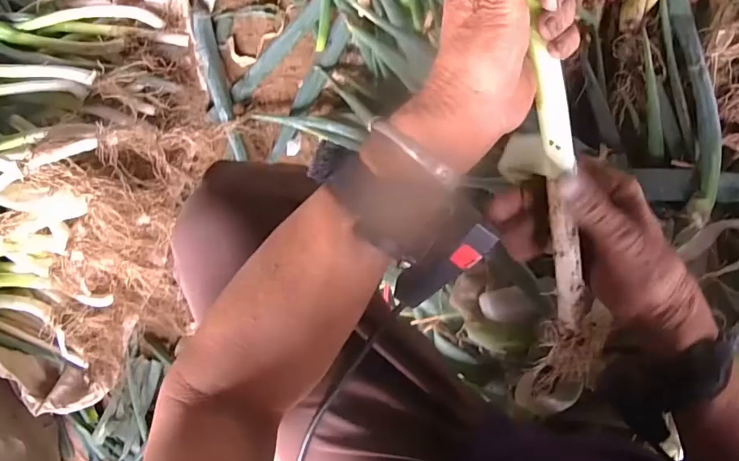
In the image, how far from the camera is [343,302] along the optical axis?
0.272 metres

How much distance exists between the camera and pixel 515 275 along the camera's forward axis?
556 millimetres

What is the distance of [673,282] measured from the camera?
27.2 centimetres

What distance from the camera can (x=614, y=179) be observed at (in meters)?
0.299

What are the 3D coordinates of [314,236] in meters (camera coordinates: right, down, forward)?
(-0.029, 0.003, 0.262)

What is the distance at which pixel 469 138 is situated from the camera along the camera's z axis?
251mm

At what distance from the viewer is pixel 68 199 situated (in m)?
0.647

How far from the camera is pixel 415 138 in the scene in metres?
0.247

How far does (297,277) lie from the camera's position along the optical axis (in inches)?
10.32

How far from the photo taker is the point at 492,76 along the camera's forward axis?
238 millimetres
